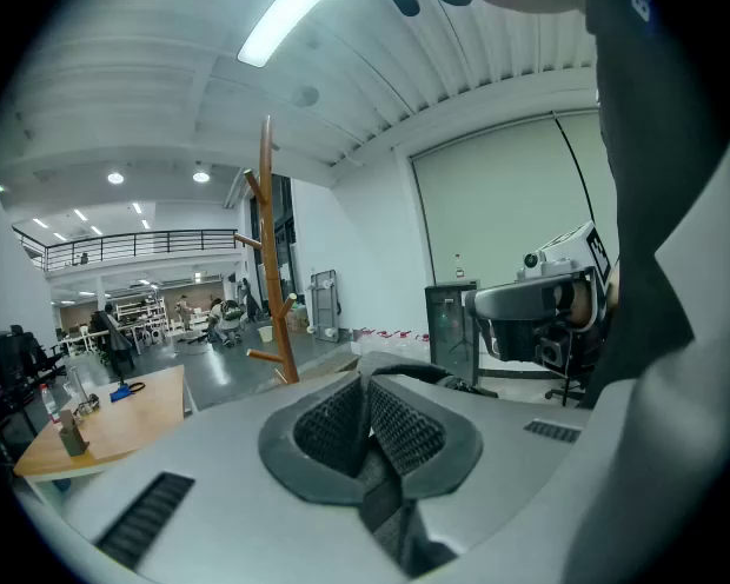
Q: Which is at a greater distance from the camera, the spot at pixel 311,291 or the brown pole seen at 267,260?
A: The spot at pixel 311,291
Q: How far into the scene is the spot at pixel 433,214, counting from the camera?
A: 1.84 m
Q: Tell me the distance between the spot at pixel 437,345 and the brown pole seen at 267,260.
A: 1.35 m
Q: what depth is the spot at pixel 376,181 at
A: 2.05 m
